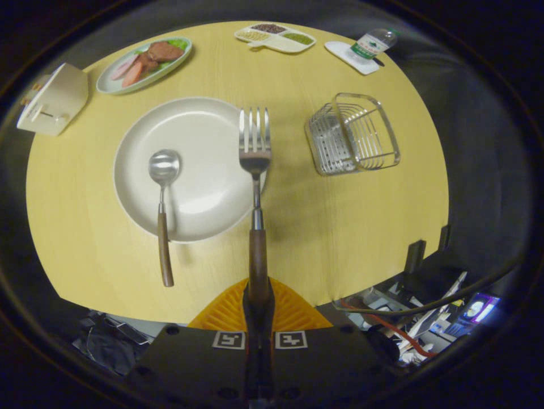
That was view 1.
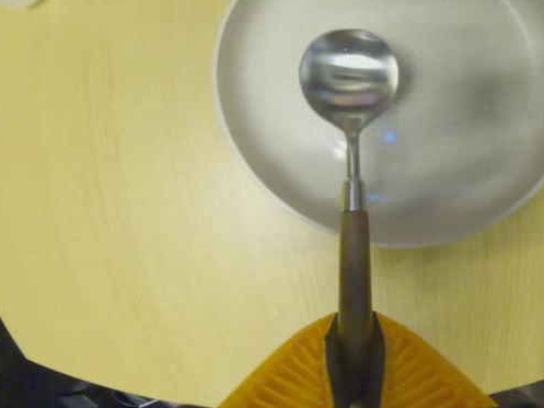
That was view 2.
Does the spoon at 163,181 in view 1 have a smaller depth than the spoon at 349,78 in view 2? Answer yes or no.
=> No
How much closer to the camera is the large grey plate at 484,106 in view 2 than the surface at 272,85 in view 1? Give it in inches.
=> 3 in
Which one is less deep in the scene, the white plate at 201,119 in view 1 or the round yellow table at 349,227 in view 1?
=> The white plate
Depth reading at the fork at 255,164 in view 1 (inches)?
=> 5 in
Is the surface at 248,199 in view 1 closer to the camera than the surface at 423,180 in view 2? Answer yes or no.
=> No
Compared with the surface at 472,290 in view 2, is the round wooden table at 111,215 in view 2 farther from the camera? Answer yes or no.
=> Yes
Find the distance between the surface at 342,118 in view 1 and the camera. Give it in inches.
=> 6 in
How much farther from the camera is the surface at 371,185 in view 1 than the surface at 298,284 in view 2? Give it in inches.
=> 2 in
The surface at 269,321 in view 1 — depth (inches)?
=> 3 in
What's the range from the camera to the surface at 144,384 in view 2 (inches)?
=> 11 in
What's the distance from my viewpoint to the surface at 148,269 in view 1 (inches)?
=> 9 in
